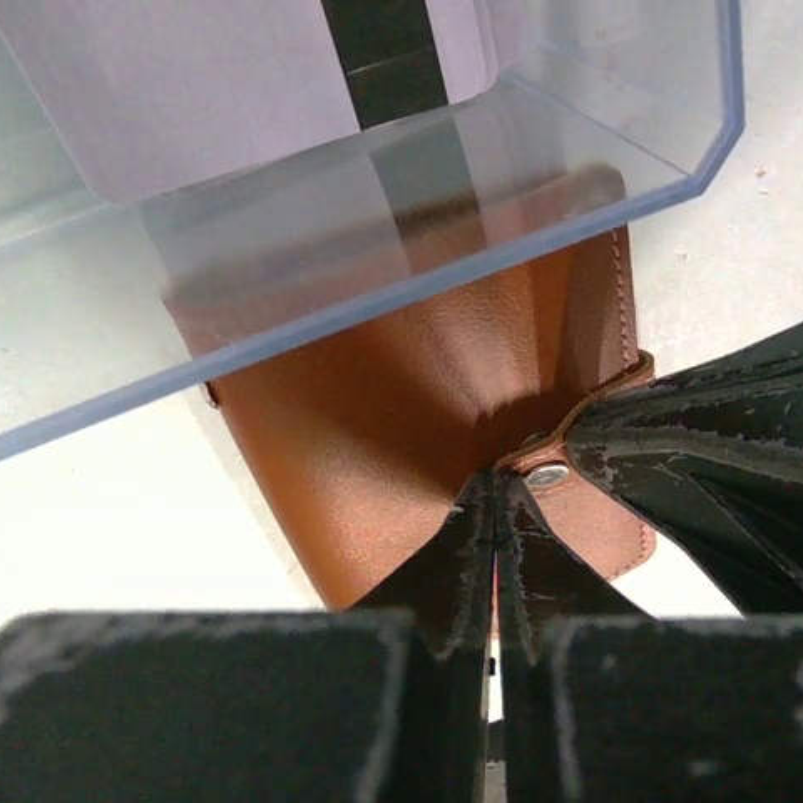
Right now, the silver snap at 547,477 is 1.3 cm from the gripper tips.
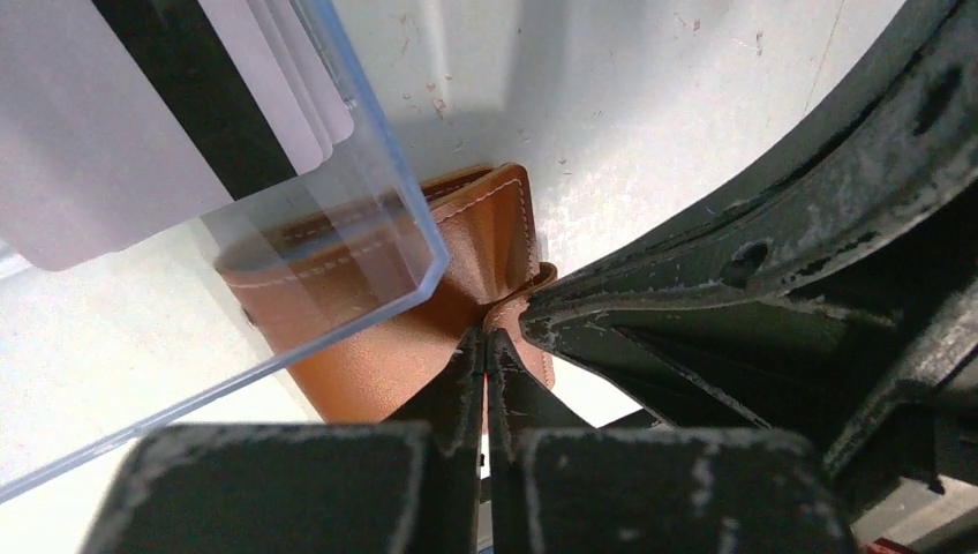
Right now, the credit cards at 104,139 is 10.2 cm from the gripper tips.
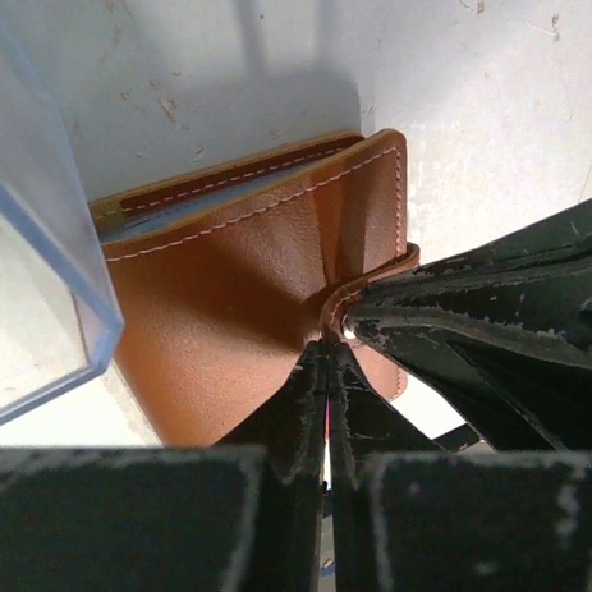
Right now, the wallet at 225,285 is 3.8 cm from the gripper tips.
